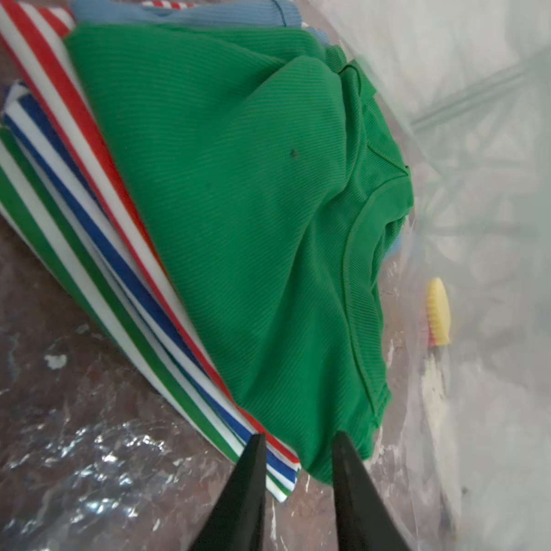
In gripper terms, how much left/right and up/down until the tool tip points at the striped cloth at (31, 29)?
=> Left 3.0 in and up 4.2 in.
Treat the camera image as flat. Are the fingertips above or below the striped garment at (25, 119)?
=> Below.
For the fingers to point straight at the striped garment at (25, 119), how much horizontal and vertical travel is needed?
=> Left 3.3 in and up 3.3 in.
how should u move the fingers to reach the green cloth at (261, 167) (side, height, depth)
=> Left 0.6 in, up 2.6 in and forward 2.9 in.
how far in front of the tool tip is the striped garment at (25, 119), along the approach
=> 1.7 in.
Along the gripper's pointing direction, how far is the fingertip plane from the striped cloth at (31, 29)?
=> 1.8 in.
